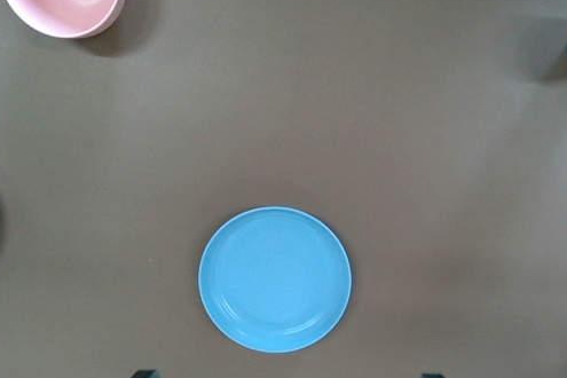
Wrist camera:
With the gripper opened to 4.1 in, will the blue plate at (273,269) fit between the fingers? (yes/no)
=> No.
